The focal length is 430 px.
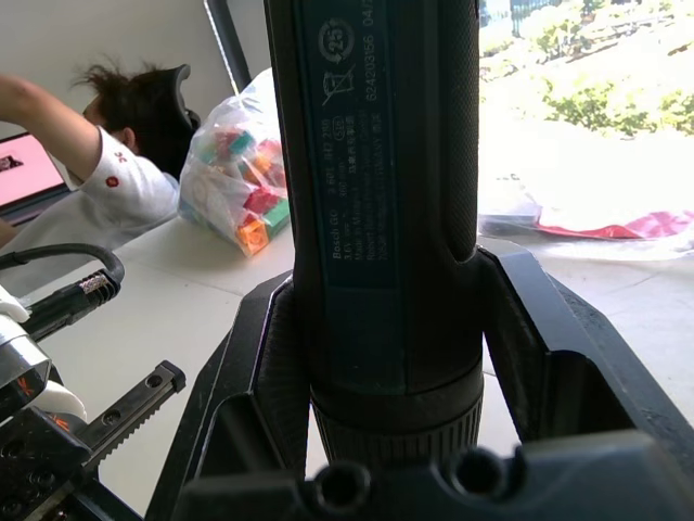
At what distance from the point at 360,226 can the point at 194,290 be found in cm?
40.7

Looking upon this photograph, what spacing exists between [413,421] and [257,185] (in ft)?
1.668

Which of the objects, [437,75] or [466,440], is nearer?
[437,75]

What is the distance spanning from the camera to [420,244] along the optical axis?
0.223ft

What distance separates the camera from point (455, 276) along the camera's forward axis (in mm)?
72

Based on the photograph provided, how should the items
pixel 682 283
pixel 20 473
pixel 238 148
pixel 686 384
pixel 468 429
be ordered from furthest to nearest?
pixel 238 148, pixel 682 283, pixel 686 384, pixel 20 473, pixel 468 429

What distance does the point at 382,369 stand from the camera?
0.249 feet

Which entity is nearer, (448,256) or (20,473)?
(448,256)

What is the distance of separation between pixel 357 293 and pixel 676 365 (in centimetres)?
26.5

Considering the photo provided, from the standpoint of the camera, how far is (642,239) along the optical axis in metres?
0.336

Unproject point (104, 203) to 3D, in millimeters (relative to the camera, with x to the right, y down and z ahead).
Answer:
(-467, -111, 800)

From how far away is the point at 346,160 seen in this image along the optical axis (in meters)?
0.065

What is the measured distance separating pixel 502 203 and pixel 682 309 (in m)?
0.174

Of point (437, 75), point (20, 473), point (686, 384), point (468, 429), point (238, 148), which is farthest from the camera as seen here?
point (238, 148)

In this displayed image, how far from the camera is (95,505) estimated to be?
0.418ft

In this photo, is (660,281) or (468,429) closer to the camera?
(468,429)

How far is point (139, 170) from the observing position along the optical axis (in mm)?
808

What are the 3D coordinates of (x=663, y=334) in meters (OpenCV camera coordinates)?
(0.202, 0.047, 0.267)

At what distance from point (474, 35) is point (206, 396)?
0.221ft

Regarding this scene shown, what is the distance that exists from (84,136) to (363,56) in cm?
87.8

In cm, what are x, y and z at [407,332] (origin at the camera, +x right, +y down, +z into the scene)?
(1.0, 1.2, 7.3)

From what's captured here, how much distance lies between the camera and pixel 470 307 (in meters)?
0.076

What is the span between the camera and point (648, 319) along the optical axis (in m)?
0.280
